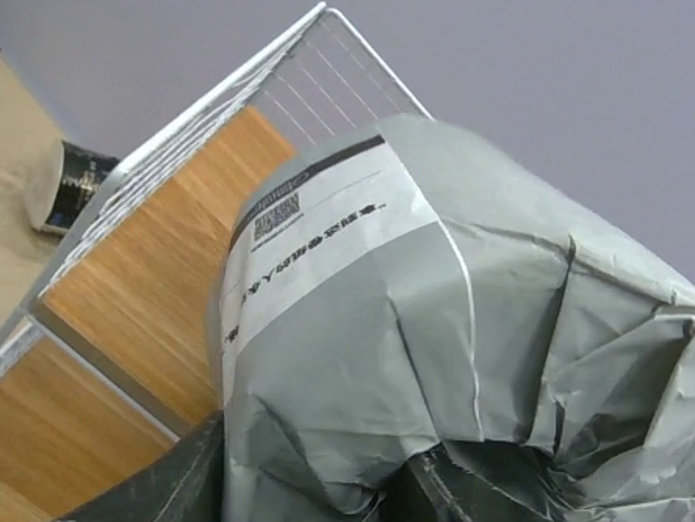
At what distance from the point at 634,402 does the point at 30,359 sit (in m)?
0.344

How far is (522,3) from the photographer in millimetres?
544

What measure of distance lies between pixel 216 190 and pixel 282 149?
6.6cm

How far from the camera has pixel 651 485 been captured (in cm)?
11.7

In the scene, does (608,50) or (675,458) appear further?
(608,50)

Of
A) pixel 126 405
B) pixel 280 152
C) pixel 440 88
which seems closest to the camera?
pixel 280 152

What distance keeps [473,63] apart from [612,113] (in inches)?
5.00

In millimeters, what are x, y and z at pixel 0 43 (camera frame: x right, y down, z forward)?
(-456, -286, 797)

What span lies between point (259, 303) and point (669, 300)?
0.076 metres

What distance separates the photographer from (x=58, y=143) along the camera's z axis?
2.126ft

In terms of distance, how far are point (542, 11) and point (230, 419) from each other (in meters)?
0.522

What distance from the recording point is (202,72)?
693 mm

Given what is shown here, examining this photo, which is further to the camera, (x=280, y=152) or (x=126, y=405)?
(x=126, y=405)

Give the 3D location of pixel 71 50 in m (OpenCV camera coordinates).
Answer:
(-0.342, -0.259, 0.757)

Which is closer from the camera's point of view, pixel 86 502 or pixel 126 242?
pixel 86 502

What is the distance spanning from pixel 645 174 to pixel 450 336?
51.0 centimetres

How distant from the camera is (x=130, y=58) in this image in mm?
724

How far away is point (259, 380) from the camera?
0.108 metres

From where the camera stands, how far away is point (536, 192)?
13.4 centimetres

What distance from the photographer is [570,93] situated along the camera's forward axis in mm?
552

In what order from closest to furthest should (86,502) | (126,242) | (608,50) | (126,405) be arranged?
1. (86,502)
2. (126,242)
3. (126,405)
4. (608,50)

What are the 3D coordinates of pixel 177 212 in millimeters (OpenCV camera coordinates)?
(-73, -21, 262)

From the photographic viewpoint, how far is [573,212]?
0.418 feet
